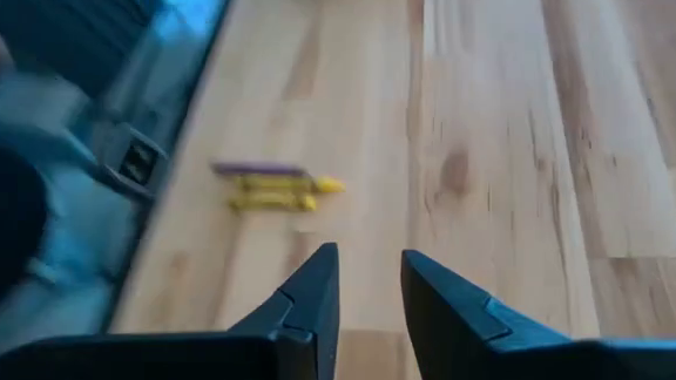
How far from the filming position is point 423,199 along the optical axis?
24.3 cm

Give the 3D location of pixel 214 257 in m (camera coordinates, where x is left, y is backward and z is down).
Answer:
(0.091, -0.282, 0.050)

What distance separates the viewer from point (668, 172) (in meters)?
0.197

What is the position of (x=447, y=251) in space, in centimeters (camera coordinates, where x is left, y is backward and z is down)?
(-6.4, -22.1, 3.6)

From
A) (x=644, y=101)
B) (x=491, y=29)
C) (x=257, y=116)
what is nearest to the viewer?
(x=644, y=101)

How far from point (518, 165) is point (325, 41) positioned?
0.214 m

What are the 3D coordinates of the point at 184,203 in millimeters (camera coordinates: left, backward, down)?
(128, -321, 11)

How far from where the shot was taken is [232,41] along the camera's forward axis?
1.365ft

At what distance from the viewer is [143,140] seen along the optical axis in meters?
0.325

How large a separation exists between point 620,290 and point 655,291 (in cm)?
1.4

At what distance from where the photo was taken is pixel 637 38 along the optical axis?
241 mm

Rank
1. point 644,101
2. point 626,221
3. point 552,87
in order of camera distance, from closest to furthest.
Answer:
point 626,221
point 644,101
point 552,87

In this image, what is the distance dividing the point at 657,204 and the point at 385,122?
169mm

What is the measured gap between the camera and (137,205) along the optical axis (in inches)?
13.13

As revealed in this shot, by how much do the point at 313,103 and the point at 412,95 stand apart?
8.4 cm

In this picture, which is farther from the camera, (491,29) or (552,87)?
(491,29)

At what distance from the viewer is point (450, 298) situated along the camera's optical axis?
7.4cm

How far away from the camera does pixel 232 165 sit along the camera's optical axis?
12.62 inches

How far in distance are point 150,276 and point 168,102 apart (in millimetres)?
183

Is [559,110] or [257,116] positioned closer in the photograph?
[559,110]

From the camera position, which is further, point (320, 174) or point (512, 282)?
point (320, 174)

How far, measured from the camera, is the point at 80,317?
305mm

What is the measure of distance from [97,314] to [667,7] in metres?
0.459
